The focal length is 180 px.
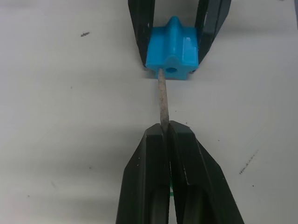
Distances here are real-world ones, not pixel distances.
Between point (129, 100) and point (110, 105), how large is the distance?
1.4cm

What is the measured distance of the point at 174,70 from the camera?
0.125 m

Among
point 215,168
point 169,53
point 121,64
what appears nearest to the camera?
point 215,168

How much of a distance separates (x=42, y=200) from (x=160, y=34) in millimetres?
138

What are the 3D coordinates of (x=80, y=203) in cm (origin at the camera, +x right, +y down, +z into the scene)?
(-4.5, 6.1, 11.8)

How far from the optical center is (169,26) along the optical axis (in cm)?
11.6

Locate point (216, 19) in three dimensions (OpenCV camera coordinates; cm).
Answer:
(4.1, -5.6, 11.0)

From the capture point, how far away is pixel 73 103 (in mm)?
139

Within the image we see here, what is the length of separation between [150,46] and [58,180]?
111 mm

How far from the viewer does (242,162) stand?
119mm

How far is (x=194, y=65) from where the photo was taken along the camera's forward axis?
0.115 metres

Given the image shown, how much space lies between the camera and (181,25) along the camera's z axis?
0.118 meters

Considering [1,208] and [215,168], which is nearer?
[215,168]

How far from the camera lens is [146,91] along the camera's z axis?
136 mm

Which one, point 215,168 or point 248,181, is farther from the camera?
point 248,181

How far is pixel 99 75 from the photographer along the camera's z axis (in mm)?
143

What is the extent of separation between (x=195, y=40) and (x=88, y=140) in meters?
0.100
